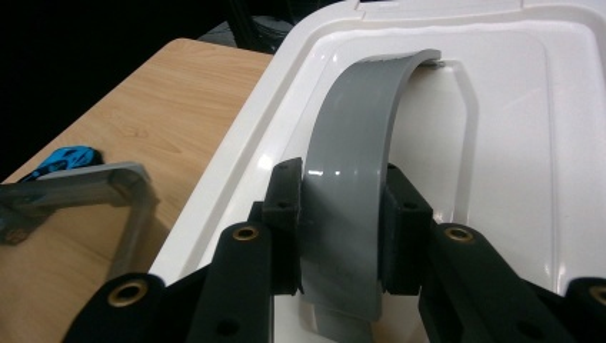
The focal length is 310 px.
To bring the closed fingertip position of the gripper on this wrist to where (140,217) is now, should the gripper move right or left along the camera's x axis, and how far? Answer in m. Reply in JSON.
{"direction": "left", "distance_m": 0.098}

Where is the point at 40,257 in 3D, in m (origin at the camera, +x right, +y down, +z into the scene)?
(-0.284, 0.094, 0.335)

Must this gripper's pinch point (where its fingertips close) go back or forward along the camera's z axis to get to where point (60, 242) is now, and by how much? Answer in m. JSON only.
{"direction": "forward", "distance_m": 0.228}

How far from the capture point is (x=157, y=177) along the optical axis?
0.36 meters

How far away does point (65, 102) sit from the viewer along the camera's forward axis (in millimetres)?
1022

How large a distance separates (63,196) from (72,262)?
0.540ft

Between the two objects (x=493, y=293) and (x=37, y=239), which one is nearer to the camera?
(x=493, y=293)

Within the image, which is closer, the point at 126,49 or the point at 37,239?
the point at 37,239

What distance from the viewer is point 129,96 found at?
1.593 ft

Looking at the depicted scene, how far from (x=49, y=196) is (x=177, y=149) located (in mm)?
186

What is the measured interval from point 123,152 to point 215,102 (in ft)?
0.45

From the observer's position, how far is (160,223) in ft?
1.05

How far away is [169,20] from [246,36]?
0.33m

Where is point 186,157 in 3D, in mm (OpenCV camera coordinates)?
(-138, -16, 370)

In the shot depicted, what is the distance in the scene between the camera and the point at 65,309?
0.952ft

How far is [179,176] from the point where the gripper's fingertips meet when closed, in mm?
286

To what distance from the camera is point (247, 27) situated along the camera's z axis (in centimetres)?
141.8

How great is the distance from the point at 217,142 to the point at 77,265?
0.19m

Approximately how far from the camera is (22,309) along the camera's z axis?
302 millimetres

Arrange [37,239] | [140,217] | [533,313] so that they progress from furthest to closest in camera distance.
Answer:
[37,239] > [140,217] > [533,313]

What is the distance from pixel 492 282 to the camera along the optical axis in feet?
0.18

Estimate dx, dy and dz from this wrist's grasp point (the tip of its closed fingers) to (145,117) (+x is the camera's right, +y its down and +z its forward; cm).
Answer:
(-23.3, -8.2, 32.8)

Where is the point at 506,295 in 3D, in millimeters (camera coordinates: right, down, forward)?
(34, 21, 51)

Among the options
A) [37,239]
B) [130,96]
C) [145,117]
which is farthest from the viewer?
[130,96]

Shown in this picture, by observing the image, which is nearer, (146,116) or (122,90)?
(146,116)

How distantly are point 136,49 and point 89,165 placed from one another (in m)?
1.00

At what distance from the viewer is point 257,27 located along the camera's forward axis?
1.47 meters
